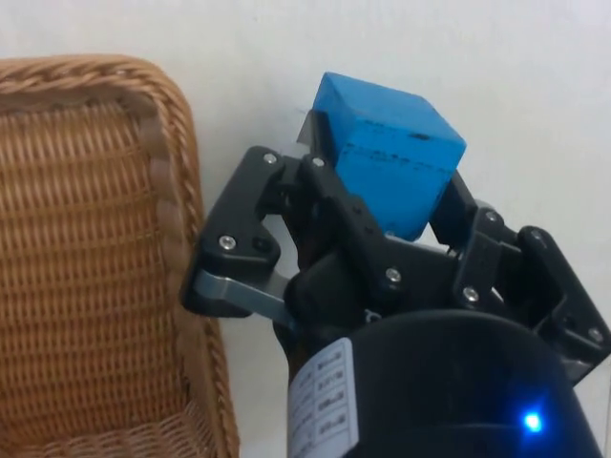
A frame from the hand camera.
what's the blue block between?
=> the gripper's fingers
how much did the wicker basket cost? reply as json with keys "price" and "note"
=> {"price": null, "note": "can't tell the price from a photo"}
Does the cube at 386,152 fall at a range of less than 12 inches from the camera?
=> yes
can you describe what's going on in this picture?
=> a black robot gripper is holding a blue block over a pale, whitish surface. a brown woven basket sits on the left, partly out of frame, and a blue light glows on the gripper's body.
